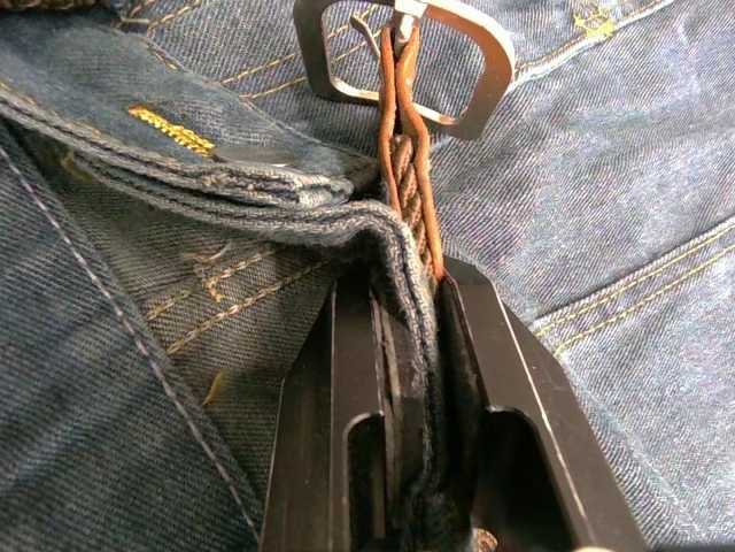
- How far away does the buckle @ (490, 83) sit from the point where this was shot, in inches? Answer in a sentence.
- From where the picture was taken, the buckle @ (490, 83) is about 3.7 in away.
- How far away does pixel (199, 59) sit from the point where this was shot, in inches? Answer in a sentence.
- From where the picture was taken, pixel (199, 59) is about 4.4 in away.
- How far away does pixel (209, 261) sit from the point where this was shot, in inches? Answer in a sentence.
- From where the picture was taken, pixel (209, 261) is about 3.6 in away.
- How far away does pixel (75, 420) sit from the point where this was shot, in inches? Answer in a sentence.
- From where the picture was taken, pixel (75, 420) is about 3.1 in away.
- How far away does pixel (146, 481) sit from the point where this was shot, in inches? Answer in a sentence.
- From where the picture was taken, pixel (146, 481) is about 3.1 in away.
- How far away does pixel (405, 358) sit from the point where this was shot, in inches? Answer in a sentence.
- From where the picture was taken, pixel (405, 358) is about 2.7 in away.
